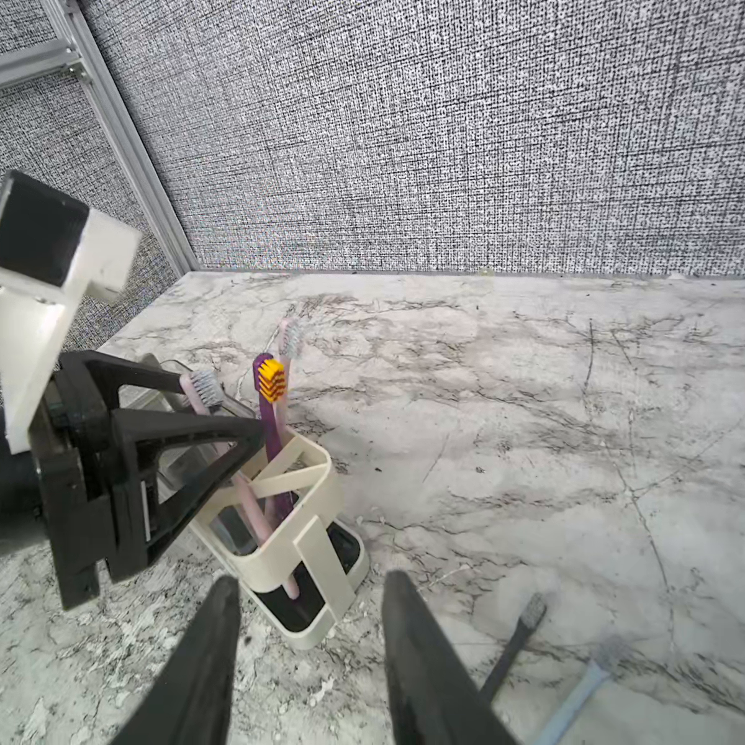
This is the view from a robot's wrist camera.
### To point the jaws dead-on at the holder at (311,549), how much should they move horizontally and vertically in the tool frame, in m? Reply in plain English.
Shift 0.001 m to the left and 0.119 m down.

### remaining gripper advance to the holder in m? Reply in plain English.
I'd say 0.115 m.

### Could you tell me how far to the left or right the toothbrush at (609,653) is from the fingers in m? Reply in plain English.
Roughly 0.174 m to the right.

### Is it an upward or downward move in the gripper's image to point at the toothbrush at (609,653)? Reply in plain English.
Down in the wrist-cam view.

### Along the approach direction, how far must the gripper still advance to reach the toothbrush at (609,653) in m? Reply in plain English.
Around 0.086 m forward.

